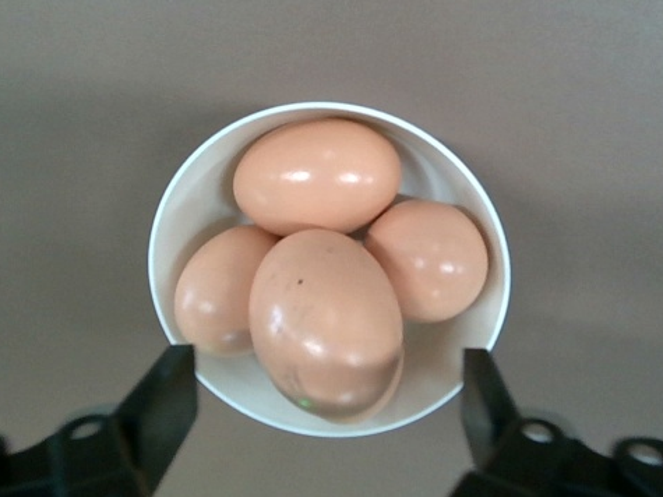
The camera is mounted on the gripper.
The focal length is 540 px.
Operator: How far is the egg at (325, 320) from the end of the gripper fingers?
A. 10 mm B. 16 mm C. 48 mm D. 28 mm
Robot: D
